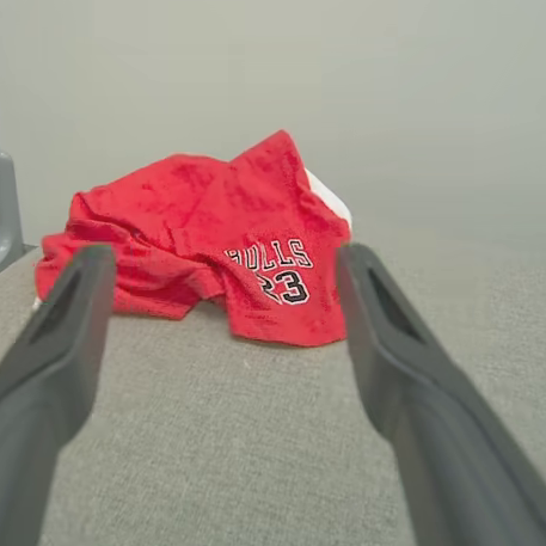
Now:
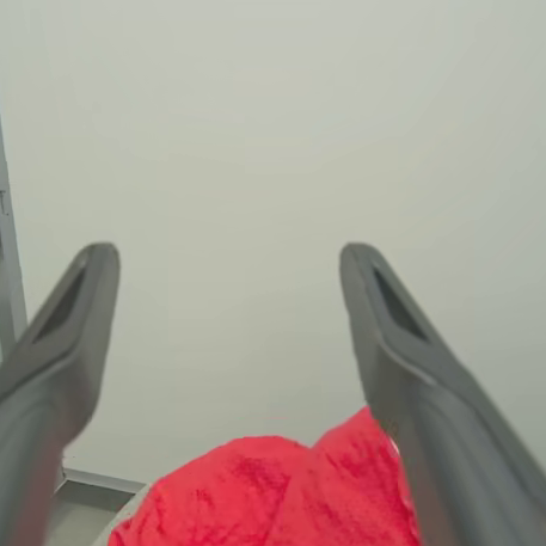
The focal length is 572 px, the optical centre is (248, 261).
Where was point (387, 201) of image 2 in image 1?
[334, 7]
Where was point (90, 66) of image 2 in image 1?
out of view
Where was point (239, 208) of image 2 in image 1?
[202, 5]
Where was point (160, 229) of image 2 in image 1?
[128, 22]
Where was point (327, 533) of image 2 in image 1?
[240, 197]
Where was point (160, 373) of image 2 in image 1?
[119, 163]
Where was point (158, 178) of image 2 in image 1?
out of view
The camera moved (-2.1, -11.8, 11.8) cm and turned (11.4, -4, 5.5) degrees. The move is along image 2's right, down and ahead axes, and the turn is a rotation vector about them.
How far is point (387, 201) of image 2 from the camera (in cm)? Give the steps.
In image 1: (334, 7)
Lens distortion: small
With the camera's turn undone = (334, 7) rotated by (-11.4, 4, -5.5) degrees = (350, 123)
Shift in y = 123 - 201 = -78 px
Pixels from centre = 123 - 261 = -138 px
Depth = (focal length * move down - pixels from centre * move ahead) / shift = (572 * (-11.8) - (-138) * 11.8) / (-78) = (-6749.6 - (-1628.4)) / (-78) = -5121.2 / (-78) = 65.7 cm
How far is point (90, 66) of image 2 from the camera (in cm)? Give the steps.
In image 1: out of view, so can't triangulate
Depth by eye ~ 73.5 cm
